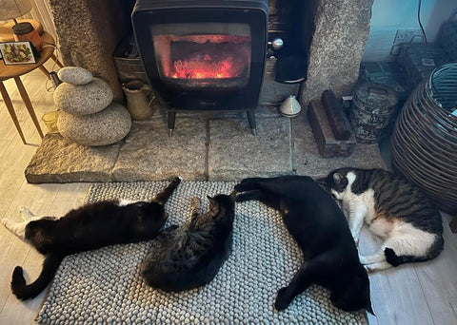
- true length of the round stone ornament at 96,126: 0.3 metres.
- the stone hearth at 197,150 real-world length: 1.3 metres.
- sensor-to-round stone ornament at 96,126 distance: 1.7 metres.
